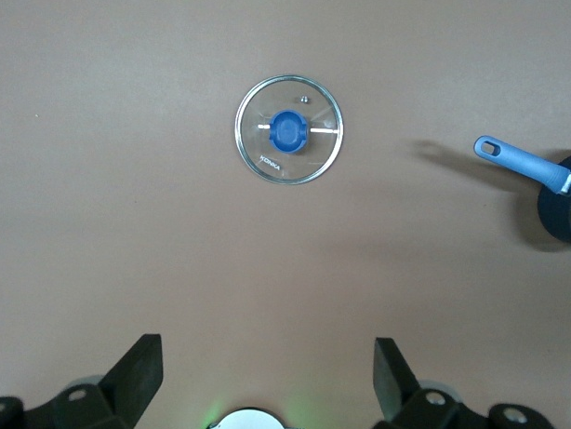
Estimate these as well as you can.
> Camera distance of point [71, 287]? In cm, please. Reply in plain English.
Point [71, 287] appears at a camera distance of 65.6 cm.
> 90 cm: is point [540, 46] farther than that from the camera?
no
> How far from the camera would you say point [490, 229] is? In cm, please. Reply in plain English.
Relative to the camera, point [490, 229] sits at a depth of 61.0 cm.
